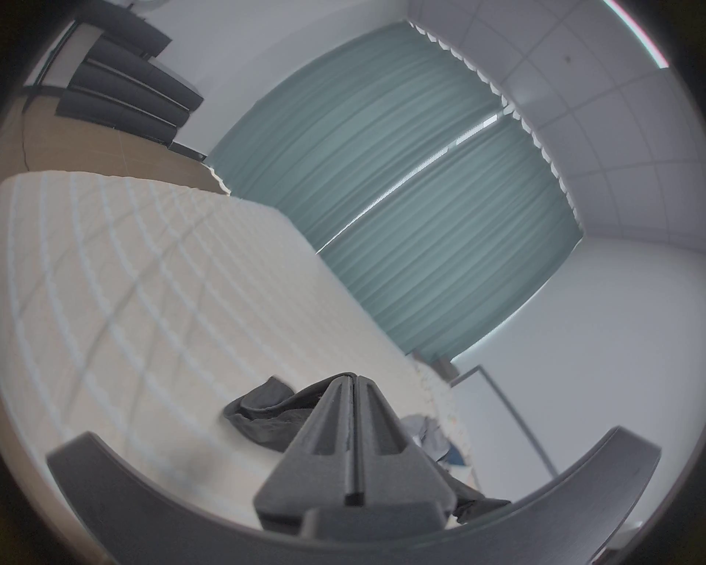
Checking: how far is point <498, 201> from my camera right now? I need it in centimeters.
Approx. 141 centimeters
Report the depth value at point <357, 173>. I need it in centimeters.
Approx. 149 centimeters
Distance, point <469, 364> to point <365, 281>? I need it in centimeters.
Approx. 127 centimeters
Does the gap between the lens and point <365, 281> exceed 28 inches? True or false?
True
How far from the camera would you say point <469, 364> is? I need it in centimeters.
Approx. 155 centimeters
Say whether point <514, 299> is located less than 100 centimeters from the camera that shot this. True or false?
False
